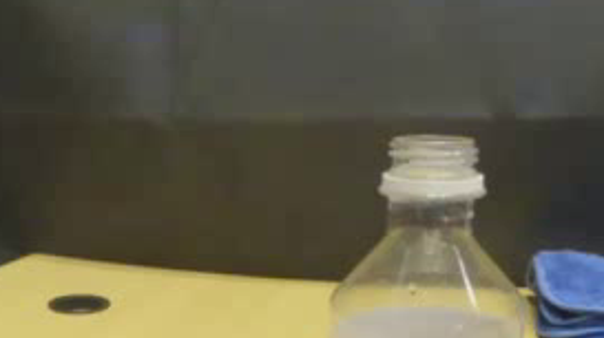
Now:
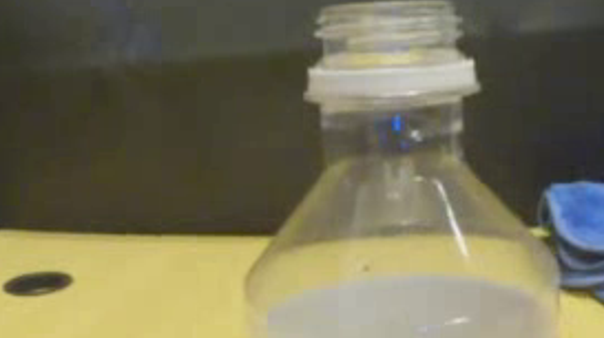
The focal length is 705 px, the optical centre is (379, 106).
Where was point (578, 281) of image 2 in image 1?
[554, 333]
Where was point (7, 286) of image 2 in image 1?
[49, 304]
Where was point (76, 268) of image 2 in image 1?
[113, 293]
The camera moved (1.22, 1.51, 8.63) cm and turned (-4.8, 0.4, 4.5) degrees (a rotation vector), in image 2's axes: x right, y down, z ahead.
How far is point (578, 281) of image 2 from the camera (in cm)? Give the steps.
Match in image 1: (554, 333)
Lens distortion: too large to triangulate
Depth: about 48.2 cm
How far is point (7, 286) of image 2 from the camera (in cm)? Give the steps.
Match in image 1: (49, 304)
Lens distortion: too large to triangulate
Depth: about 53.8 cm
